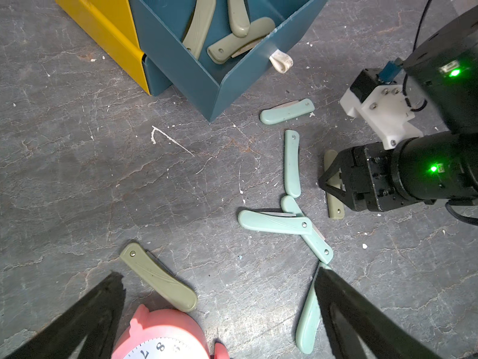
If the box drawn around the pink clock @ (163, 334) is expanded until it covers the pale tab handle @ (280, 59) too, which vertical edge of the box stays where it was, the right or left one? left
Gripper's leading side when heading for the pale tab handle @ (280, 59), camera view: right or left? right
With y pointing up, when moving the mouse from the pale tab handle @ (280, 59) to the pink clock @ (163, 334), is the vertical offset positive or negative? negative
